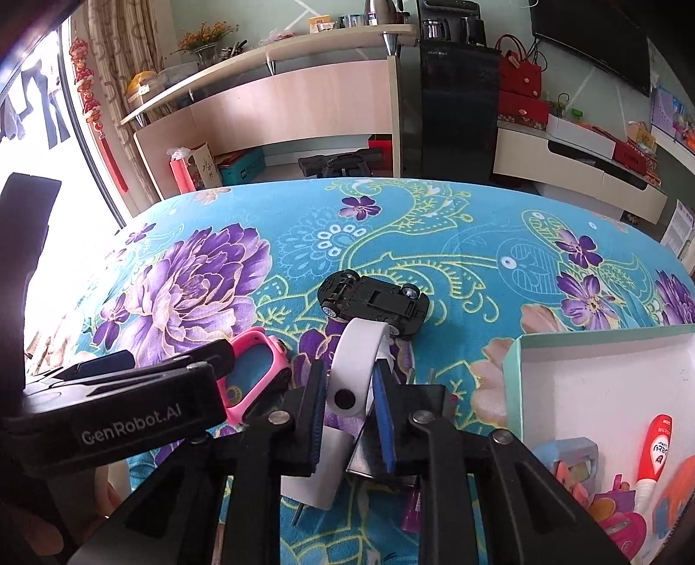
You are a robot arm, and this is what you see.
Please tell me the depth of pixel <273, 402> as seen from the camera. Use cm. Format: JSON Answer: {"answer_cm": 15.1}
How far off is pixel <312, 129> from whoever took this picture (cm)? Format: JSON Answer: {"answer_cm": 116.7}
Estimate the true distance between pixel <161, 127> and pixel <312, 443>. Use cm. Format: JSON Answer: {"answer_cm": 161.8}
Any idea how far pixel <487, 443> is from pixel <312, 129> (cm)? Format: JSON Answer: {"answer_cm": 145.0}
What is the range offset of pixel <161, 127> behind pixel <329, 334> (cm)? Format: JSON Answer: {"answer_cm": 75.5}
